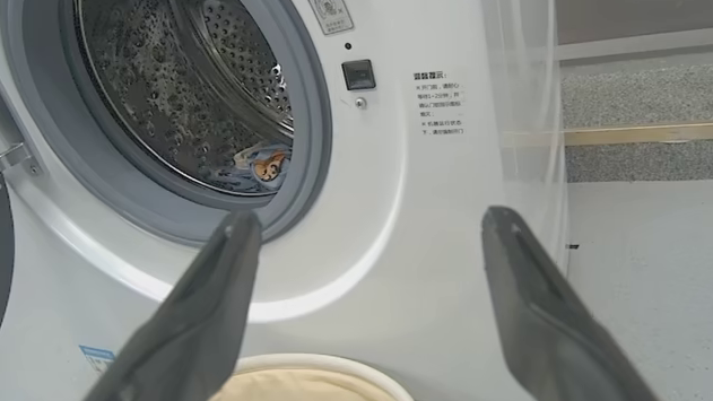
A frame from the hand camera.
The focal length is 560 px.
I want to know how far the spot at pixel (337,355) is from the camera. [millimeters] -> The spot at pixel (337,355) sits about 574 mm away.
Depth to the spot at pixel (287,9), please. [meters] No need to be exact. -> I'd say 0.41 m.
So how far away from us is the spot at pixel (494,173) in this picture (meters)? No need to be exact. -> Its depth is about 0.40 m.
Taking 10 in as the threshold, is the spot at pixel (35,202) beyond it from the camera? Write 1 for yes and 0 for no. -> 1
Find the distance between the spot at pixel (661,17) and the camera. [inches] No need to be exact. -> About 47 in.
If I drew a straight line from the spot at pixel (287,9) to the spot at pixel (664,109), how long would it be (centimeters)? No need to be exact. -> The distance is about 88 cm.
